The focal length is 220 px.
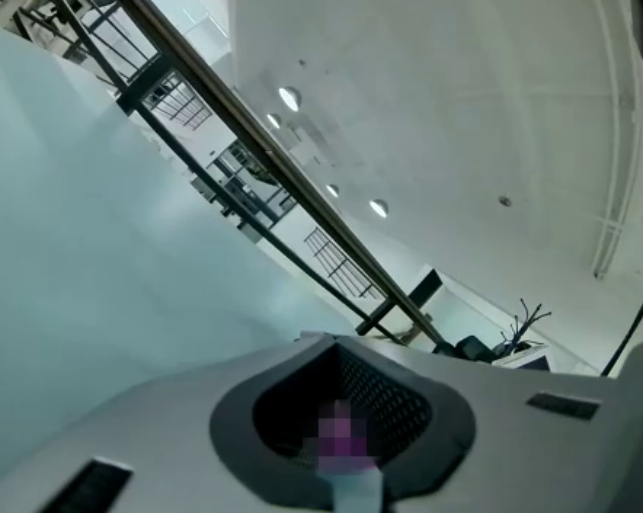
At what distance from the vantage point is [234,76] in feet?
14.228

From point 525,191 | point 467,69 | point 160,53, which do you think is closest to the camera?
point 160,53

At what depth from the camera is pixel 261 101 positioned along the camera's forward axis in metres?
5.247

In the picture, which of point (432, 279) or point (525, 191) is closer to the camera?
point (525, 191)

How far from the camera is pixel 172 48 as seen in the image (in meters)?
0.406

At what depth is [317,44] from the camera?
105.06 inches

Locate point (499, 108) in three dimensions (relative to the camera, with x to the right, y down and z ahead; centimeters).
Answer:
(212.4, -170.2, 175.3)

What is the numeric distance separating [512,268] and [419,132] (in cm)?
301.3

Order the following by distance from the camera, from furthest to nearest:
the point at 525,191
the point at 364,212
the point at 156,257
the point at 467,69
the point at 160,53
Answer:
the point at 364,212 > the point at 525,191 > the point at 467,69 > the point at 160,53 > the point at 156,257

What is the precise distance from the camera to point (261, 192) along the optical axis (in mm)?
7113

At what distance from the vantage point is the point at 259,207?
23.784 feet

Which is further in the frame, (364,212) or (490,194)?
(364,212)

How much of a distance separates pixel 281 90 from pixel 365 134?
1845 millimetres

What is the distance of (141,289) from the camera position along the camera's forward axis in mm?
202

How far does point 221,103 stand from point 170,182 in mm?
300

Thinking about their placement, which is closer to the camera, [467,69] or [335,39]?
[467,69]

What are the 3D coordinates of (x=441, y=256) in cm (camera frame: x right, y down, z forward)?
(292.0, 6.5, 494.2)

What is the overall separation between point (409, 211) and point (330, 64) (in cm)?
360.4

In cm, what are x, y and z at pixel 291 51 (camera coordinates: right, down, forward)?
(-65.6, -387.6, 310.6)

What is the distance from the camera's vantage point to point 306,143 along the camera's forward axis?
5.719m

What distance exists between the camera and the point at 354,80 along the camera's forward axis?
9.690 feet

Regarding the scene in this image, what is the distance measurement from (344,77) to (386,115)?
1021mm

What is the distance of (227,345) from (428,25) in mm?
3257
